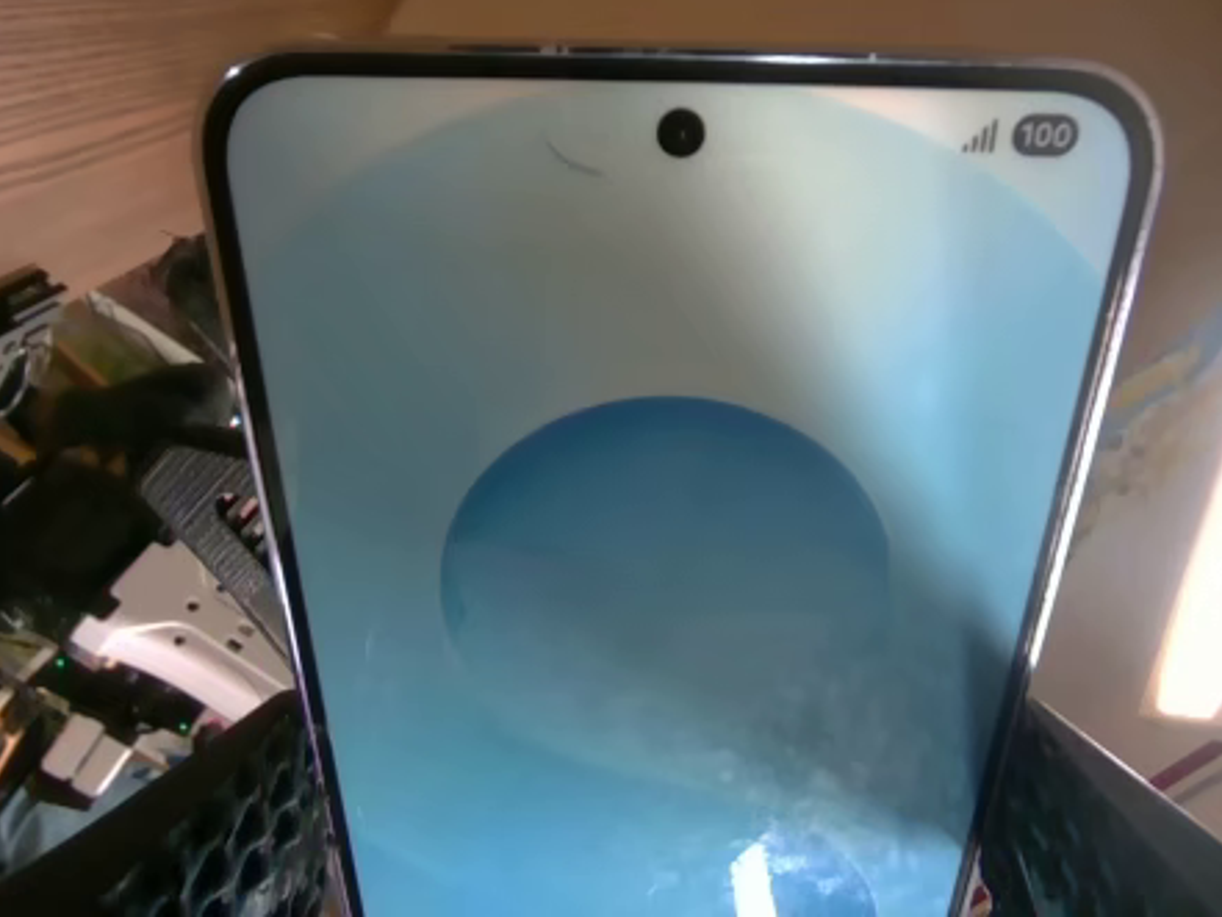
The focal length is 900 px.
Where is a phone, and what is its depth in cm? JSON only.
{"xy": [677, 306], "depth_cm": 7.1}
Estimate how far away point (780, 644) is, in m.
0.08
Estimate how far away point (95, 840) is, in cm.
6.2
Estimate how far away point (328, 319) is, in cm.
7.2
